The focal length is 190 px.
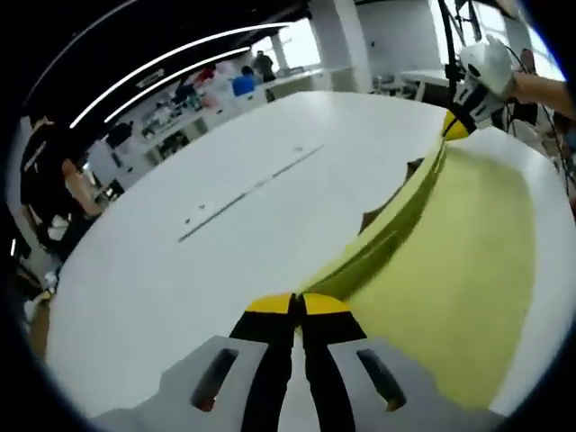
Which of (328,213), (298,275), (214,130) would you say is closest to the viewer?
(298,275)

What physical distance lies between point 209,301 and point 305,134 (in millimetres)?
362

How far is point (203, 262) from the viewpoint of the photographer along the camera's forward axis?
0.657 ft

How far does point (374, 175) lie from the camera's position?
239 millimetres

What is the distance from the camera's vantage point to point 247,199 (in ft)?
0.88

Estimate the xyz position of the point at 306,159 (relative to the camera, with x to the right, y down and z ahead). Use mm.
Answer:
(17, -86, 309)

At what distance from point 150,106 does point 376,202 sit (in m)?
6.50

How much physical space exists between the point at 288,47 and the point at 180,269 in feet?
19.50

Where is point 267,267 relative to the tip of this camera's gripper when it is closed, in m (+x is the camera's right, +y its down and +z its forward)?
(-0.025, 0.003, 0.053)

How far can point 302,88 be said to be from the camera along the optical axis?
8.368 ft

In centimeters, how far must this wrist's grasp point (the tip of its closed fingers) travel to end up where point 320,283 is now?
2.1

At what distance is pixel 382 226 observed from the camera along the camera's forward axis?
5.99 inches

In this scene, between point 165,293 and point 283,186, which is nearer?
point 165,293

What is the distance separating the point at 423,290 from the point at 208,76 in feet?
21.81

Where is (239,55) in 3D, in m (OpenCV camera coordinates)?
(-1.852, -5.143, 4.519)

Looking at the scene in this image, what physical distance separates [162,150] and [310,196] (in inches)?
189.66

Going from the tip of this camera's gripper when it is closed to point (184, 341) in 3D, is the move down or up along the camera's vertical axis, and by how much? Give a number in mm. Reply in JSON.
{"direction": "down", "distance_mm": 75}

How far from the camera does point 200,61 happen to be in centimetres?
398.3

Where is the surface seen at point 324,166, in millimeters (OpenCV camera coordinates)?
(43, -69, 282)

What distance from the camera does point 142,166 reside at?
4.866ft

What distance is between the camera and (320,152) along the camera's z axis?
316 millimetres

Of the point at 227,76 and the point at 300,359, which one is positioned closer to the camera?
the point at 300,359

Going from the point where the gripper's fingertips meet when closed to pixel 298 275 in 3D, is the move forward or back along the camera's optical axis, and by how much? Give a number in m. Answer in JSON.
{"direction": "forward", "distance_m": 0.040}

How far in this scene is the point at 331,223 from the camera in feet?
0.65

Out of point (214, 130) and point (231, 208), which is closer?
point (231, 208)

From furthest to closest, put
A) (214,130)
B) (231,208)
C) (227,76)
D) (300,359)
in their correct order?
(227,76) → (214,130) → (231,208) → (300,359)

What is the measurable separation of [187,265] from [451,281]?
27.5 cm
